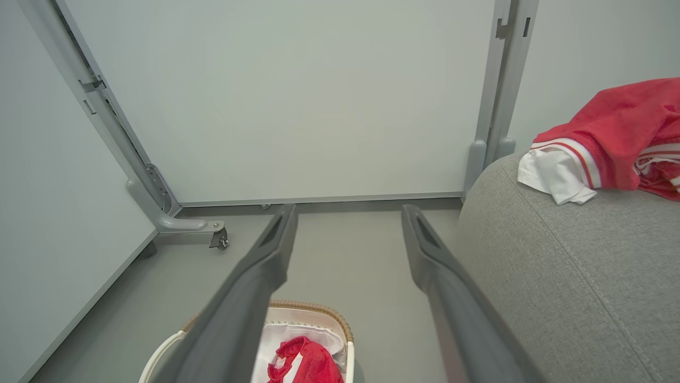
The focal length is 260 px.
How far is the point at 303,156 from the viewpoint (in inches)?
30.49

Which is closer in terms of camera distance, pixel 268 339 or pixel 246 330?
pixel 246 330

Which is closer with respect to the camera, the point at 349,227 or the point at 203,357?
the point at 203,357

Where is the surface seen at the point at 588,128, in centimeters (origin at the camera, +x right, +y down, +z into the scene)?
(28.3, -9.4, 28.8)

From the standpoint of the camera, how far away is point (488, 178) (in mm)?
422

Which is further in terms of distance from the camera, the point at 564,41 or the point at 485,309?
the point at 564,41

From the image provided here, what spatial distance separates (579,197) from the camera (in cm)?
28.6

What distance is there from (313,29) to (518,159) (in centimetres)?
50.5

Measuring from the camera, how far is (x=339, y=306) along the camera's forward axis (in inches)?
24.71

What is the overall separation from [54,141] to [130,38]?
311mm

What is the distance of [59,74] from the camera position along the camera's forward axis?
1.823ft

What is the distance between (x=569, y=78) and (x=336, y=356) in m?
0.78

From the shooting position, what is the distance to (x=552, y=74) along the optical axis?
57.5cm

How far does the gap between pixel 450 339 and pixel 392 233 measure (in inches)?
29.45

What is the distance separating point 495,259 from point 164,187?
3.343ft

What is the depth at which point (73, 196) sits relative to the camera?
0.59m

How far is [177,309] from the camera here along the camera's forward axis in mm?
680

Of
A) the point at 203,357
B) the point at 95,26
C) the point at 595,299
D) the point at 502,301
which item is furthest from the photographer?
the point at 95,26

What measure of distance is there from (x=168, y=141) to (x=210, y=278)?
0.45 meters

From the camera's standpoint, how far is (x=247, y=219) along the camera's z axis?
3.158 feet

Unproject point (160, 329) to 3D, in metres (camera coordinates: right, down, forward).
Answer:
(-0.458, 0.301, 0.635)

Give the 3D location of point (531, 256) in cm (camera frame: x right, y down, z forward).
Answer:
(21.5, 5.3, 29.0)

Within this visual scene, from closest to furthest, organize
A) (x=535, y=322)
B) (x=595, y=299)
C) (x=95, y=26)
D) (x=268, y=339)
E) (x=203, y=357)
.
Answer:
(x=203, y=357), (x=595, y=299), (x=535, y=322), (x=268, y=339), (x=95, y=26)
